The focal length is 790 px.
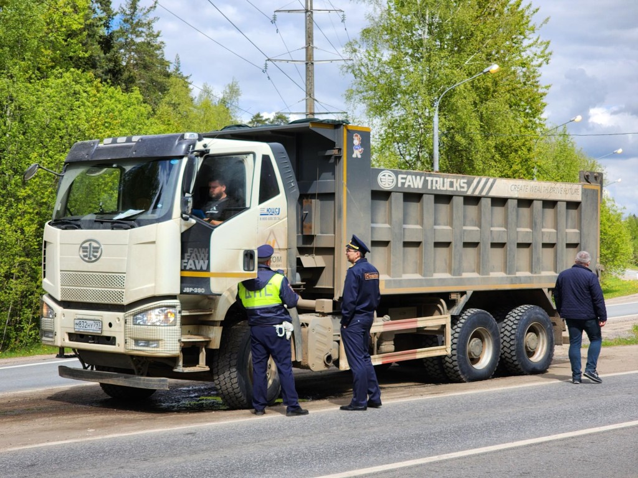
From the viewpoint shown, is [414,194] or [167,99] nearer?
[414,194]

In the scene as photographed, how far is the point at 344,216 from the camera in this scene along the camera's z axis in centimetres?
916

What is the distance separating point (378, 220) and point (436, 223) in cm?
112

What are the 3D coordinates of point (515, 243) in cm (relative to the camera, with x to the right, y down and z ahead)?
(286, 7, 1154)

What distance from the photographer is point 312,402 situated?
930 centimetres

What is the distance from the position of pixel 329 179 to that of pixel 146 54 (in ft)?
159

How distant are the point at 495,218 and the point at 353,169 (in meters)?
2.96

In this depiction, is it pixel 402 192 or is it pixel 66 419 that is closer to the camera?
pixel 66 419

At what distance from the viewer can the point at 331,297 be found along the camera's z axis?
9.37 meters

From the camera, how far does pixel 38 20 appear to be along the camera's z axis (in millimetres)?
28578

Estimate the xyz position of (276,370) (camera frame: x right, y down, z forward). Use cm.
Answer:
(-45, 140, 851)

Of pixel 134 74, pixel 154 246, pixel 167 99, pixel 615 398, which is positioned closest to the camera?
pixel 154 246

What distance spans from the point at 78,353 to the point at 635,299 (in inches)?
1297

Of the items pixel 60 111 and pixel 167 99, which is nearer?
pixel 60 111

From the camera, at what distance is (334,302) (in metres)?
9.33

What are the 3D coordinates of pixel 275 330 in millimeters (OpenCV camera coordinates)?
(-442, 926, 8000)

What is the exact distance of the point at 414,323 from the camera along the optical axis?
1027 cm

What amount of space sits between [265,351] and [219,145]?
2202 mm

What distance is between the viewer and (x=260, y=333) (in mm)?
8008

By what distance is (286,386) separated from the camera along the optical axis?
8086mm

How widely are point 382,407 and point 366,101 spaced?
2617 centimetres

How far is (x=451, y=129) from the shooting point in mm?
33562

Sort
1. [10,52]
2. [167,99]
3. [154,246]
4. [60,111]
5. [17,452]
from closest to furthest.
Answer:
[17,452]
[154,246]
[60,111]
[10,52]
[167,99]
